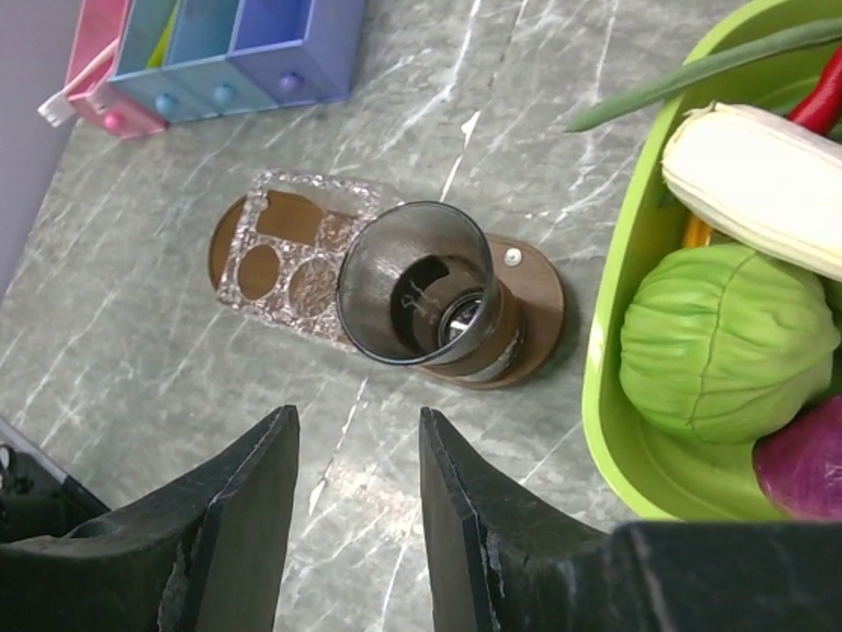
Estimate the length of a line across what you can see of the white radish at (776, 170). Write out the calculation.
True size: about 5.5 cm
Edges: (745, 242), (797, 125)
Size in the image = sqrt((797 - 745)^2 + (242 - 125)^2) = 128 px
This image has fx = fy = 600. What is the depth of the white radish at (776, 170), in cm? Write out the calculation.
Distance = focal length * true size / size in the image = 600 * 5.5 / 128 = 25.8 cm
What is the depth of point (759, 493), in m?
0.308
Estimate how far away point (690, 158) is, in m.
0.279
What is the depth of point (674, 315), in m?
0.261
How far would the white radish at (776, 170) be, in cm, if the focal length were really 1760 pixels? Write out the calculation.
Distance = focal length * true size / size in the image = 1760 * 5.5 / 128 = 75.6 cm
